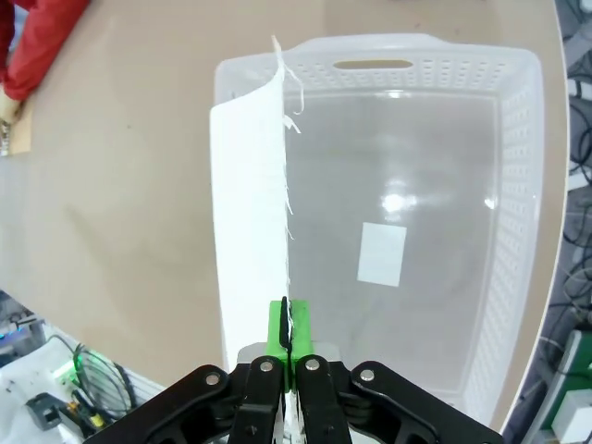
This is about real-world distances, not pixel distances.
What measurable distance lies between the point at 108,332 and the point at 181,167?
11.56 inches

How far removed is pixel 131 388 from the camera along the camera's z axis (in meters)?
0.679

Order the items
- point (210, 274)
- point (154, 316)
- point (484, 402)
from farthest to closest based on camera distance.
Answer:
point (154, 316), point (210, 274), point (484, 402)

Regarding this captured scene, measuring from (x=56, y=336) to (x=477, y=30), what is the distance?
1130 millimetres

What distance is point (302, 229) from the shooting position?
292mm

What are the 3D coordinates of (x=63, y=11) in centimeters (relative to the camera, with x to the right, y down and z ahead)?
(-33.9, -31.8, 32.7)

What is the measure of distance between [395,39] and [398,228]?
146mm

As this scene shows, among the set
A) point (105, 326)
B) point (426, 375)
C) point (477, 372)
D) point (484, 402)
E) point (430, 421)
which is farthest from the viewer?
point (105, 326)

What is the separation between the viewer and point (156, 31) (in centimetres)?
32.1

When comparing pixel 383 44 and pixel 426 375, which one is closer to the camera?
pixel 383 44

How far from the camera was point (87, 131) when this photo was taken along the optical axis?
388 mm

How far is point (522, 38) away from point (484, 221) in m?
0.157

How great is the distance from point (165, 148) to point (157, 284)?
15.9 cm

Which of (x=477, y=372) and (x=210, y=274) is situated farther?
(x=210, y=274)

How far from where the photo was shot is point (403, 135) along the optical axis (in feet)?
0.813

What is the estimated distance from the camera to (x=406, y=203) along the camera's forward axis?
25.7cm

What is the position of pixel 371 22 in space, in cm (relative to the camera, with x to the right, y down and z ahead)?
(6.3, -17.4, 24.1)

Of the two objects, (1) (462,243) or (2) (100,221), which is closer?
(1) (462,243)

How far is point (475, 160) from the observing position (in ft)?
0.757

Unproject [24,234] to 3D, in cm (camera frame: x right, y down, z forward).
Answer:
(-54.0, 0.9, 51.4)

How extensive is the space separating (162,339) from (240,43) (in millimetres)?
354

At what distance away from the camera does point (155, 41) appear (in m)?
0.324

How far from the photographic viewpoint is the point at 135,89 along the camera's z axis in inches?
13.54
